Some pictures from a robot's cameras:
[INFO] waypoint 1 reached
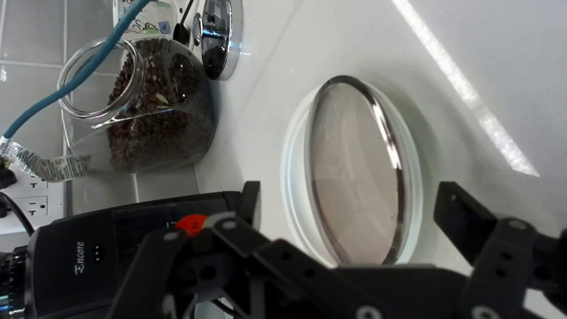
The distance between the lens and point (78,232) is thirteen inches.
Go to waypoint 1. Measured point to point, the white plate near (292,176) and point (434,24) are six inches apart.
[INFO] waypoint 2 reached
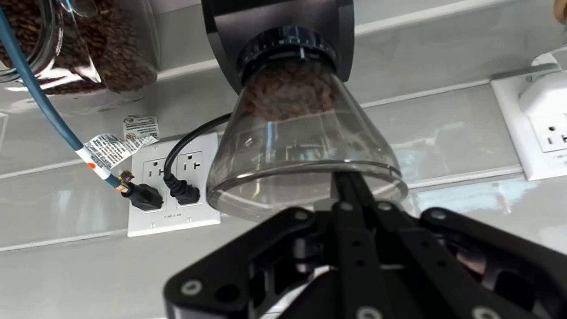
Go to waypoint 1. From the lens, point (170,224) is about fourteen inches away.
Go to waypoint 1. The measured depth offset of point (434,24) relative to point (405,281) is four inches.
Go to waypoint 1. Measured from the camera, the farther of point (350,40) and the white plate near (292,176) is the white plate near (292,176).
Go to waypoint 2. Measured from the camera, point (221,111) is seventeen inches away.
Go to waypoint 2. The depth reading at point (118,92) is fifteen inches.
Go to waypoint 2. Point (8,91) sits twelve inches from the camera.
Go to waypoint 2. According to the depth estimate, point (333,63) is ten inches from the camera.
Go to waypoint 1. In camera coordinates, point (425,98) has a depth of seven inches.
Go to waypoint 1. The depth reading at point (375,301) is three inches.
